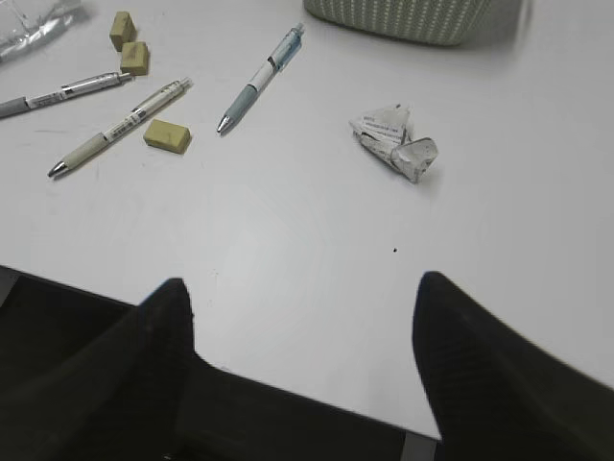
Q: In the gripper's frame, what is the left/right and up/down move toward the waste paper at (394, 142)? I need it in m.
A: right by 0.078, down by 0.033
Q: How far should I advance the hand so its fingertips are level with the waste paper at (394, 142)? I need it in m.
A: 0.269
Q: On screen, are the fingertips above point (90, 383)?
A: yes
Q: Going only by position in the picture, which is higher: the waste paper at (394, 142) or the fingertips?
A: the waste paper at (394, 142)
